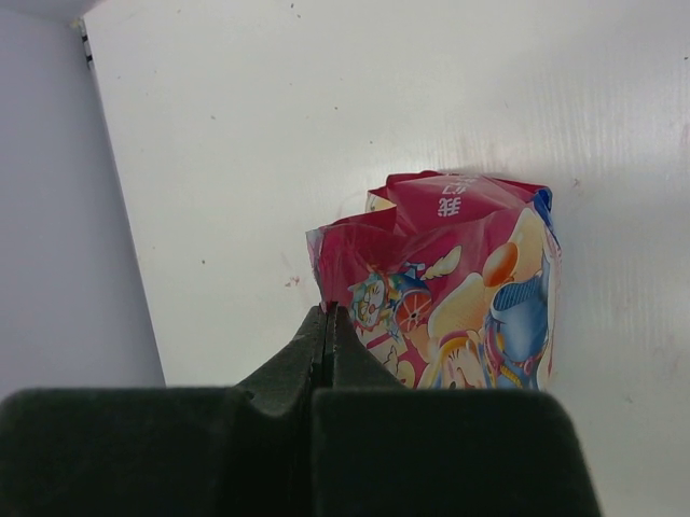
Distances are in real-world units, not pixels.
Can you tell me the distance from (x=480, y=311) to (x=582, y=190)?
217mm

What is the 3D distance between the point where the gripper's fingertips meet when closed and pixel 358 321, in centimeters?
1.4

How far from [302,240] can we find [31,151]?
1.453ft

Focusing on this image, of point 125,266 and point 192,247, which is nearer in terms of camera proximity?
point 192,247

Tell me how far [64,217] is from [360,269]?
0.660m

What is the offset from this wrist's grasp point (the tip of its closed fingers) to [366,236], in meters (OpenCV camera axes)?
(0.013, -0.029, 0.011)

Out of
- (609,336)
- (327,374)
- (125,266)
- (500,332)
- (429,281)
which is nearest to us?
(327,374)

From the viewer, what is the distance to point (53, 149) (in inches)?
25.16

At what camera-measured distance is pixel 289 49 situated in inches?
18.58

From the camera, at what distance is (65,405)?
0.111ft

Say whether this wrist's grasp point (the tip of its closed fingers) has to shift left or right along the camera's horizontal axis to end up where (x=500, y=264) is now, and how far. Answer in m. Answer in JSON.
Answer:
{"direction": "right", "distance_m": 0.085}

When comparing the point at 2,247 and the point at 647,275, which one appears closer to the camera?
the point at 647,275

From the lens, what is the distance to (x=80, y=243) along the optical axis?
26.04 inches

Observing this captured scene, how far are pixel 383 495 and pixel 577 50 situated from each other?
0.410 meters

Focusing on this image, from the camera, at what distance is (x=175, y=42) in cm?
55.3

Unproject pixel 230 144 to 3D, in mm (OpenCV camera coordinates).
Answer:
(-151, -149, 542)

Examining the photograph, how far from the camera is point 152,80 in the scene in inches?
23.17

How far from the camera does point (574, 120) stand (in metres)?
0.353

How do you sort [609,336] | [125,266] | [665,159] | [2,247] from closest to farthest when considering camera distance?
[665,159] < [609,336] < [2,247] < [125,266]

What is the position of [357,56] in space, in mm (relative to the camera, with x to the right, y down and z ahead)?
(10, -211, 435)

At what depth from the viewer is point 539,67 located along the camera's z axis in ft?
1.172

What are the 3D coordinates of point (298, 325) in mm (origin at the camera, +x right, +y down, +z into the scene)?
(-64, 84, 546)

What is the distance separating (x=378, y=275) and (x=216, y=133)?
1.505ft

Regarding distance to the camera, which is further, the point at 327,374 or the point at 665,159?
the point at 665,159

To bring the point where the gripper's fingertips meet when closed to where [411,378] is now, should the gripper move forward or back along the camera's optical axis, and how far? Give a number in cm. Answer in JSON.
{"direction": "forward", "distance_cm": 3.4}

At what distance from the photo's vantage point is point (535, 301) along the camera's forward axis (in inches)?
9.80

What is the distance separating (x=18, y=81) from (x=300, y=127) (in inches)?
17.90
